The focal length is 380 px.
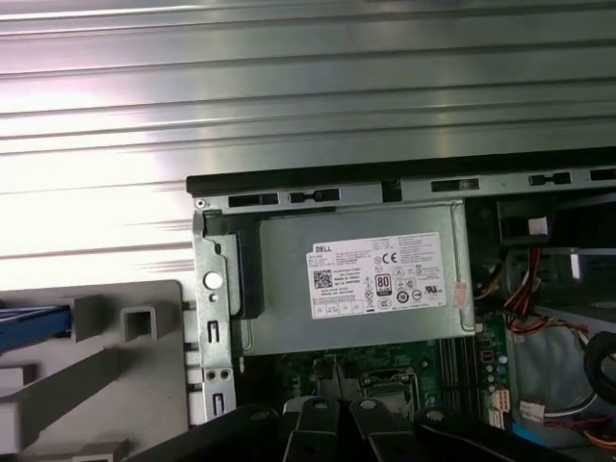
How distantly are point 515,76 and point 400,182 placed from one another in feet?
0.895

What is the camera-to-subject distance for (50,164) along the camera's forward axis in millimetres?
374

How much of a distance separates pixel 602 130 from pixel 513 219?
0.853 ft

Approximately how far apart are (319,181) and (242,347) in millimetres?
102

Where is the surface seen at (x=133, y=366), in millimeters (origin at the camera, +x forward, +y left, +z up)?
(363, 168, -126)

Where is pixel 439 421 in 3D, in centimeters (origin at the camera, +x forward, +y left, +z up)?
(10.9, -3.8, -5.3)

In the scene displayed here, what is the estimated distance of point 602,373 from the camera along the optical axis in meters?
0.317

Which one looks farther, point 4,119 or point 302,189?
point 4,119

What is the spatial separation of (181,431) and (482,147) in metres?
0.407

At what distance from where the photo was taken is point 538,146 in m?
0.383

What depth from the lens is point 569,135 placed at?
0.384 meters

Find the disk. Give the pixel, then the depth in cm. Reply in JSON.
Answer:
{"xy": [29, 326], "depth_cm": 27.9}

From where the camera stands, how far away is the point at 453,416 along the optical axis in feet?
0.362

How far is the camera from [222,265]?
202 mm

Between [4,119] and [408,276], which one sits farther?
[4,119]

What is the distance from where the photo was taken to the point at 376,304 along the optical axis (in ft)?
0.713

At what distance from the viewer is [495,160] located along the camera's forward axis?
0.695 feet

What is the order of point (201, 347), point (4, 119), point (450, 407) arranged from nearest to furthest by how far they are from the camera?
point (201, 347) → point (450, 407) → point (4, 119)
